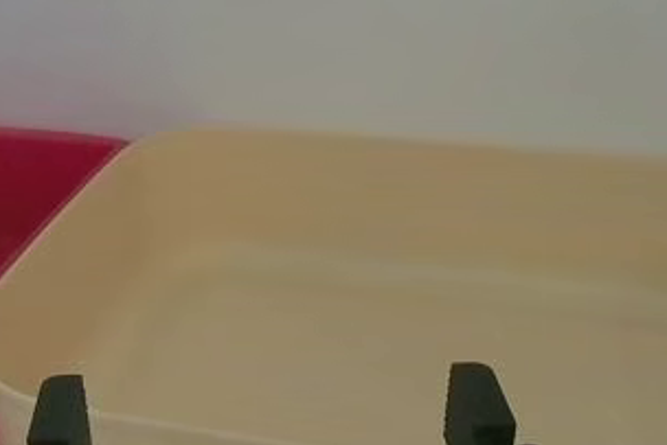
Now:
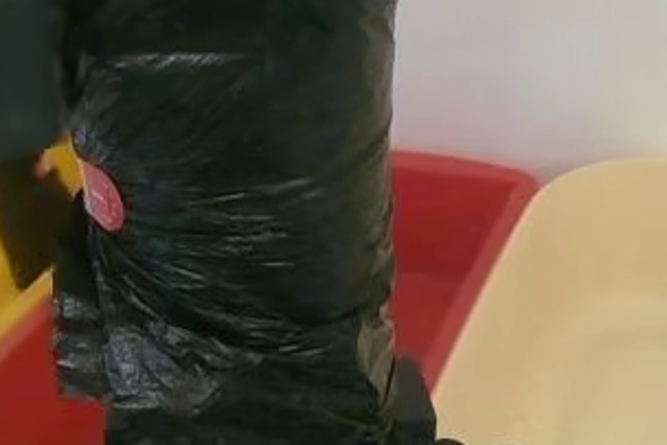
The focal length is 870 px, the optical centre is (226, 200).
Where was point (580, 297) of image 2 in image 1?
[164, 248]
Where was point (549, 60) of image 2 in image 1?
[133, 48]
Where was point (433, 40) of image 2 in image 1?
[40, 31]
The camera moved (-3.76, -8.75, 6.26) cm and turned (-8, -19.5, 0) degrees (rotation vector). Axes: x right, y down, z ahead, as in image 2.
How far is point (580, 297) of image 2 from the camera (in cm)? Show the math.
In image 1: (164, 248)
Lens distortion: small
Corrected for the turn = (164, 248) rotated by (8, 19.5, 0) degrees = (467, 125)
Disparity in y = 125 − 297 = -172 px
Pixels from centre = 125 − 200 = -75 px
Depth = (focal length × move down − pixels from centre × move ahead) / disparity = (870 × (-8.75) − (-75) × 6.26) / (-172) = (-7612.5 − (-469.5)) / (-172) = -7143 / (-172) = 41.5 cm
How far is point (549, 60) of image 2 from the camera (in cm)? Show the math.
In image 1: (133, 48)
Lens distortion: small
Corrected for the turn = (133, 48) rotated by (8, 19.5, 0) degrees = (436, -87)
Disparity in y = -87 − 60 = -147 px
Pixels from centre = -87 − 200 = -287 px
Depth = (focal length × move down − pixels from centre × move ahead) / disparity = (870 × (-8.75) − (-287) × 6.26) / (-147) = (-7612.5 − (-1796.62)) / (-147) = -5815.88 / (-147) = 39.6 cm
